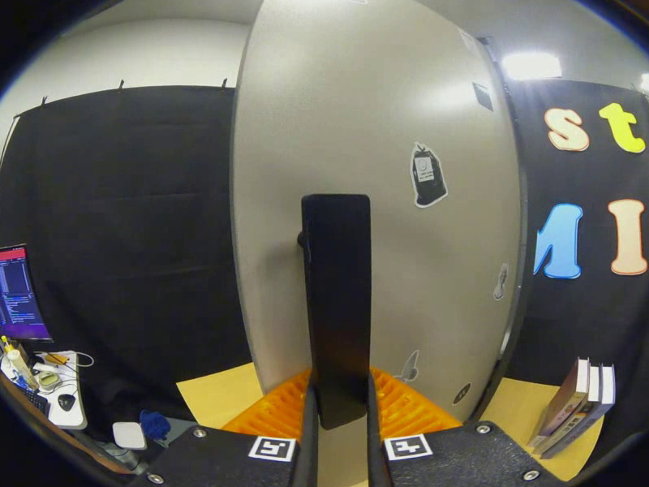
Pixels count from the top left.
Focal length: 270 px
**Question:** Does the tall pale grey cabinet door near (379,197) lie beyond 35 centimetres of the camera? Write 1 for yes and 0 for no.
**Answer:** 0

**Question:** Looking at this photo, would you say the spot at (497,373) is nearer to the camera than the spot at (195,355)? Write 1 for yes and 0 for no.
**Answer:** 1

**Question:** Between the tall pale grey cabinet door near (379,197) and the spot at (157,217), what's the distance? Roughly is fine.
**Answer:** Roughly 86 centimetres

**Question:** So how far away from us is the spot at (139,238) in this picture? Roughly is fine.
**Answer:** Roughly 74 centimetres

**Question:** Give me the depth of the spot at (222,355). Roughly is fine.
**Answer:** Roughly 88 centimetres

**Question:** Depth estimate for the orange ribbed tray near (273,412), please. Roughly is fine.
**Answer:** Roughly 9 centimetres

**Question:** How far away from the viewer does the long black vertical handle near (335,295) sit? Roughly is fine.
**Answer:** Roughly 11 centimetres

